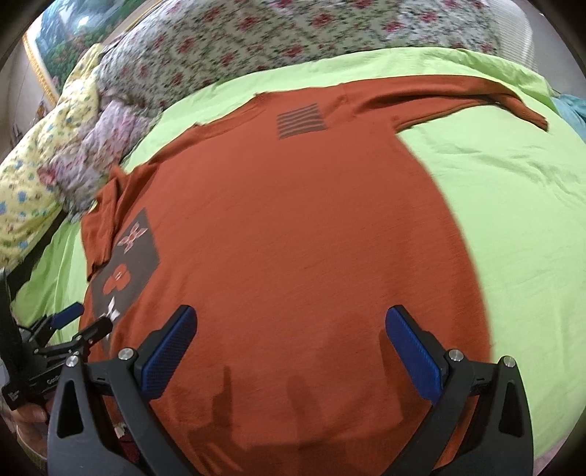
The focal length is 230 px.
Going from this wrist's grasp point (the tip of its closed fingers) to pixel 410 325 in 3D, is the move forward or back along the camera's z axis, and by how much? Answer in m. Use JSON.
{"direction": "back", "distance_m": 0.041}

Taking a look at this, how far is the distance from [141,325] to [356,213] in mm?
226

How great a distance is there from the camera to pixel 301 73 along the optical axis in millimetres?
424

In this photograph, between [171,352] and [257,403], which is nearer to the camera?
[171,352]

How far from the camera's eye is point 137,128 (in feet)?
1.618

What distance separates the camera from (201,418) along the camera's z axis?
4.75 inches

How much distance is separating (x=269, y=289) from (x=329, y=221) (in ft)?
0.244

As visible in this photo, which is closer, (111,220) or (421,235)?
(421,235)

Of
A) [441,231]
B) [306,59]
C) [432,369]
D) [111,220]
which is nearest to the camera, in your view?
[432,369]

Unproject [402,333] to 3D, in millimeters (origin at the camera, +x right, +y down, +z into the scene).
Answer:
(52, 41, 91)

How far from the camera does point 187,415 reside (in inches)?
4.84

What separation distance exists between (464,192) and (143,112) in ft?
2.635

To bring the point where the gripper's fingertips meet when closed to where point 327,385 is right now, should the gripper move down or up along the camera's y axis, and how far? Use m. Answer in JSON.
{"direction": "down", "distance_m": 0.050}

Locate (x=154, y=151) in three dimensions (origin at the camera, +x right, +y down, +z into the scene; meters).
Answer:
(-0.348, -0.244, 0.472)

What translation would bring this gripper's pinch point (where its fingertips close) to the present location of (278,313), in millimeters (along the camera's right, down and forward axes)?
(-9, 11, 28)

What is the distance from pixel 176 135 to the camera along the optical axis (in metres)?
0.461

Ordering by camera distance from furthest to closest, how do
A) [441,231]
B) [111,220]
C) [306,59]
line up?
[306,59] > [111,220] > [441,231]

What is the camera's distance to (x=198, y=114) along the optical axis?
475 millimetres

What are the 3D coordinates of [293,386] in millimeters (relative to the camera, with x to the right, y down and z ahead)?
(2, 89, 126)

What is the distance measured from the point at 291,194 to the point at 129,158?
0.525m

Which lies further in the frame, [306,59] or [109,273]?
[306,59]

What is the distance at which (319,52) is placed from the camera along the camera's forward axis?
37.8 centimetres

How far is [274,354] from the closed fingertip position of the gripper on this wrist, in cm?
4.1

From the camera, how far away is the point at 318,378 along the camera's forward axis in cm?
12.5

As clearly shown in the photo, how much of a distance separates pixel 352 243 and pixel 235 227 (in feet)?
0.368

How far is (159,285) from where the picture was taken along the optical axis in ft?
0.667

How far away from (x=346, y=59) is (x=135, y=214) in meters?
0.533
